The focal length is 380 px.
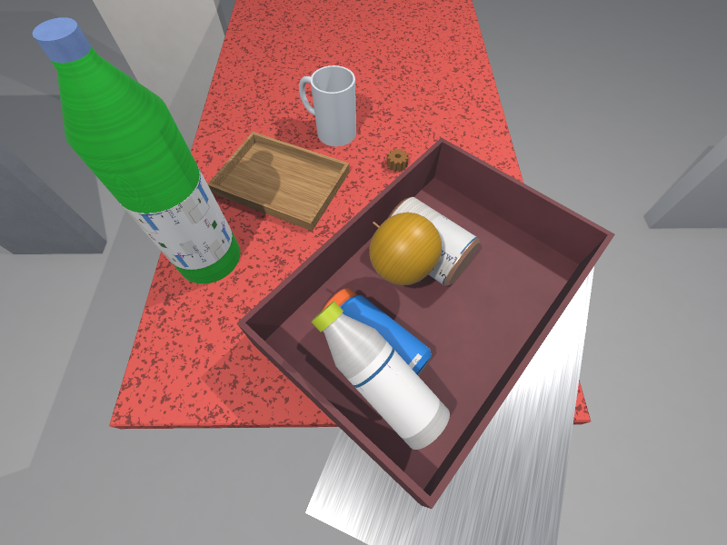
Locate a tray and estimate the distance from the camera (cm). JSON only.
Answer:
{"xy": [280, 180], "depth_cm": 61.2}

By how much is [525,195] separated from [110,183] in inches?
18.87

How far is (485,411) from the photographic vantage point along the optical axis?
1.240 feet

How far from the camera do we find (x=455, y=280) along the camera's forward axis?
0.513m

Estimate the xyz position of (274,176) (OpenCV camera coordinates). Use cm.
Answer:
(-14.3, -15.5, 61.5)

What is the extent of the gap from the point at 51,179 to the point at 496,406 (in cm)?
212.8

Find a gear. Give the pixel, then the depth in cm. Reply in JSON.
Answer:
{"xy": [397, 160], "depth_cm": 61.0}

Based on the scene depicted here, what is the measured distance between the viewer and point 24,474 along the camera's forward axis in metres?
1.149

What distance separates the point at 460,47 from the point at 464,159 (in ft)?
1.316

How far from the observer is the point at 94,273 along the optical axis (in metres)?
1.487

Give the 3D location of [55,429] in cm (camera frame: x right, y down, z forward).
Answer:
(-97.6, 49.7, 121.1)

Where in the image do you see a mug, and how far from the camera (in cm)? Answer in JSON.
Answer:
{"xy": [332, 104], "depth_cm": 58.1}

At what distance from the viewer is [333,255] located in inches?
19.24

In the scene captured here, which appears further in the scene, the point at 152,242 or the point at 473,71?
the point at 152,242

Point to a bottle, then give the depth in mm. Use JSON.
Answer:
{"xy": [383, 378], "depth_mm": 346}

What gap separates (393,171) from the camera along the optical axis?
2.041 feet

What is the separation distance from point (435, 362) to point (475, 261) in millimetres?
160

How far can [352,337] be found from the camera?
0.350 m

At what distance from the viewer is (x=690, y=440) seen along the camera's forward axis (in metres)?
1.188

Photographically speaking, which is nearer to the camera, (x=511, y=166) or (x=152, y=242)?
(x=511, y=166)

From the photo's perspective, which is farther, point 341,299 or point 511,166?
point 511,166
